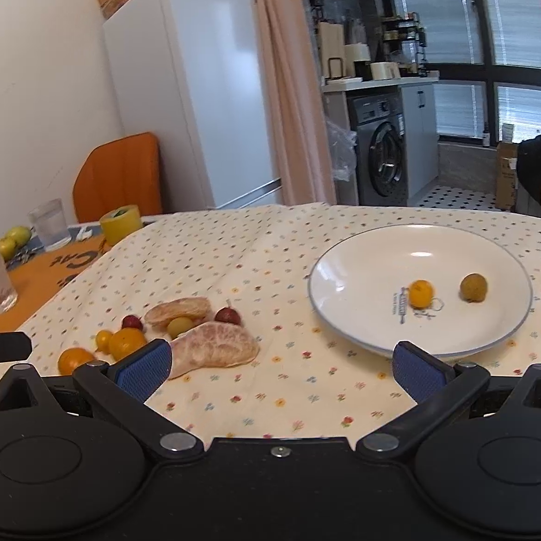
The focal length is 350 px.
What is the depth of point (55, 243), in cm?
65.5
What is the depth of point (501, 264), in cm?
29.0
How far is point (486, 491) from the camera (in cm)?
3.8
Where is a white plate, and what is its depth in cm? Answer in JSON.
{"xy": [359, 281], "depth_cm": 34.4}
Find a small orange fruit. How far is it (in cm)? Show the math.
Location: (421, 289)
Edge pixels: (421, 279), (421, 309)
Span in the image = 309 − 279 = 30 px
Actual span ≈ 2.7 cm
Depth = focal length × actual span / span in the image = 350 × 2.7 / 30 = 31.5 cm
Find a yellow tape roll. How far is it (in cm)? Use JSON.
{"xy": [120, 223], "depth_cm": 58.3}
